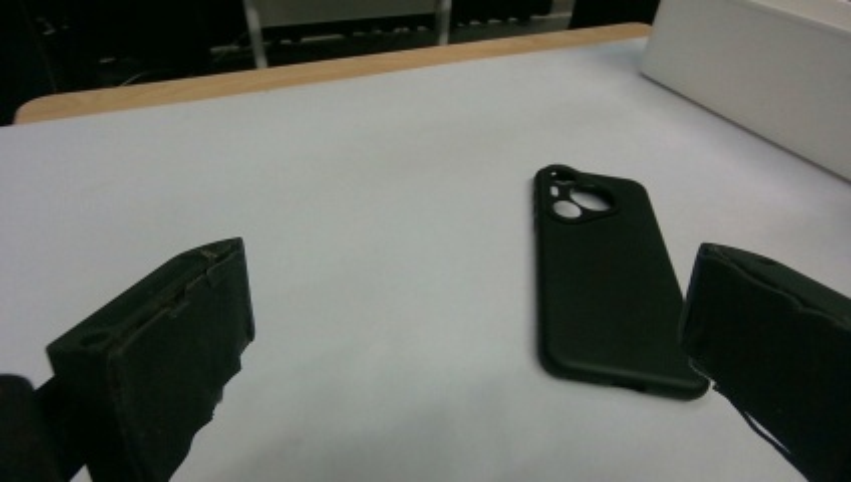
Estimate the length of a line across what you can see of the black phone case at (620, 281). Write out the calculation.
Actual size ≈ 7.8 cm
Opposite edges: (538, 284), (675, 280)
Size in pixels = √((675 - 538)² + (284 - 280)²) = 137 px
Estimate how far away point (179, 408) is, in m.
0.066
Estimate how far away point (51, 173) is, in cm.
28.3
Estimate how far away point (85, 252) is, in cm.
23.7
